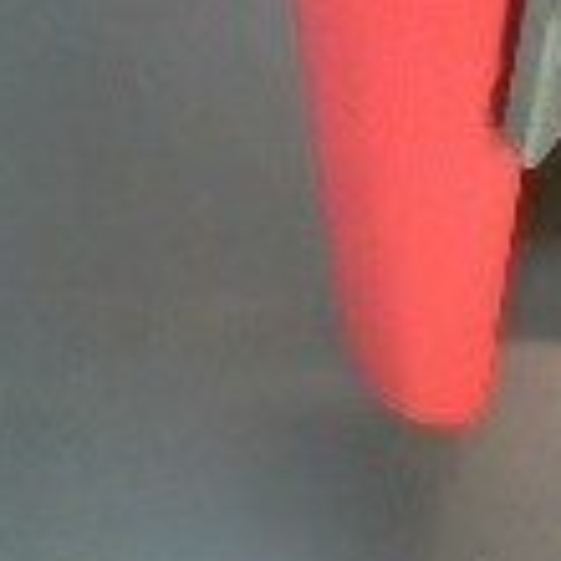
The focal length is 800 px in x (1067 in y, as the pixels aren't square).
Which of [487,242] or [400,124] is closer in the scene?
[400,124]

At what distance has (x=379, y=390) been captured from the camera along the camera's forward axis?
238 millimetres

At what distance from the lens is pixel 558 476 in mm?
270

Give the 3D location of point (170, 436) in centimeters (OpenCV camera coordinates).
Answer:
(-3.7, 3.9, 28.7)

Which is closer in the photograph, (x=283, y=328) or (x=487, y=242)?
(x=487, y=242)

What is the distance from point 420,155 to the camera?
6.01 inches

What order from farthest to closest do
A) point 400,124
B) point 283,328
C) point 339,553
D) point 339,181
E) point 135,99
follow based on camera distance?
point 135,99
point 283,328
point 339,553
point 339,181
point 400,124

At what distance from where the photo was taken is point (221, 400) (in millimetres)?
290

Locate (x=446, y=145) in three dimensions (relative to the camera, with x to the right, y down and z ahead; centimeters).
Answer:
(3.2, -1.9, 15.0)

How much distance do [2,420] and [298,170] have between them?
126 millimetres

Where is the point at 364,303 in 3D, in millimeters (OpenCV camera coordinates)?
(22, 4, 206)

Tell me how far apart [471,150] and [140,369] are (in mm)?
173

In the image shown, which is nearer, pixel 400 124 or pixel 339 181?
pixel 400 124

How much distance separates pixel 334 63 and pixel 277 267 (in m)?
0.162

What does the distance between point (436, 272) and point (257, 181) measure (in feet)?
0.482

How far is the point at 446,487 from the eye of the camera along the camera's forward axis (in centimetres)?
27.3

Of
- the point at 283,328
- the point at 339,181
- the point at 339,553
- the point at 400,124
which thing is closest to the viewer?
the point at 400,124

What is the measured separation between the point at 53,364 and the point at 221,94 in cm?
10.4

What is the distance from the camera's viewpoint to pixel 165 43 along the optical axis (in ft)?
1.136

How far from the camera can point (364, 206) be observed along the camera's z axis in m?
0.174

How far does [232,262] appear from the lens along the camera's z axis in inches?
12.12

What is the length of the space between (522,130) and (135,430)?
188 millimetres

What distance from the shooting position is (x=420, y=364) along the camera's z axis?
21.5 centimetres
